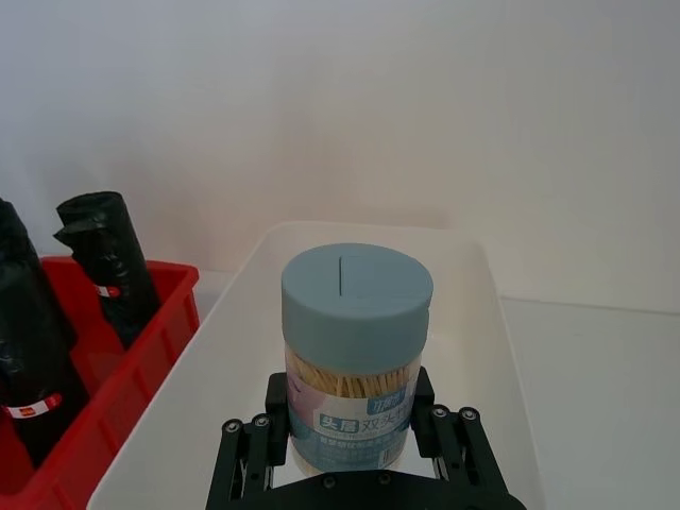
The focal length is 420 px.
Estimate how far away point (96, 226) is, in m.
0.312
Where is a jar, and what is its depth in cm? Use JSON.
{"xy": [355, 300], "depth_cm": 10.9}
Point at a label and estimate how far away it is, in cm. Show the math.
Position in the image: (341, 435)
Opposite edges: (290, 419), (408, 421)
Apparent size = √((408 − 290)² + (421 − 419)²) = 118 px
Actual size ≈ 3.8 cm
Depth = focal length × actual size ÷ apparent size = 420 × 3.8 ÷ 118 = 13.5 cm
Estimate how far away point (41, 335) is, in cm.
25.7
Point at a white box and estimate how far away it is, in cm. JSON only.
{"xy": [162, 470], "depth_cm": 22.9}
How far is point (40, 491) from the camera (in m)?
0.232
